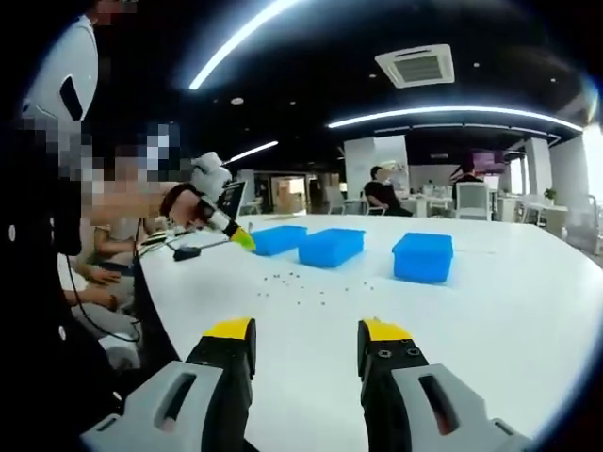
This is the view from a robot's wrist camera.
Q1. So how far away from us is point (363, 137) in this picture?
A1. roughly 4.493 m

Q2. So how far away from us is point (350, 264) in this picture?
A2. roughly 0.446 m

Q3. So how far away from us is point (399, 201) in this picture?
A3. roughly 2.722 m

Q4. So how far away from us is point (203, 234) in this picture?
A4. roughly 0.932 m

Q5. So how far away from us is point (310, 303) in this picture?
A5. roughly 0.294 m

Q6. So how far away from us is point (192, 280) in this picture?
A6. roughly 0.395 m

